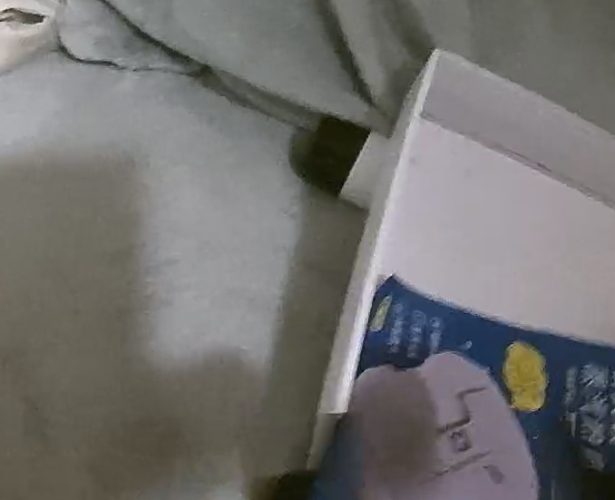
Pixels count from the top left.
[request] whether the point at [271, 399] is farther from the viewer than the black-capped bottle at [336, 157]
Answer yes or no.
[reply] no
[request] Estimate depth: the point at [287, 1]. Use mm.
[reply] about 218 mm
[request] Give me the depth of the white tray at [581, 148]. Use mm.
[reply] about 230 mm
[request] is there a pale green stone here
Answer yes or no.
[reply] no
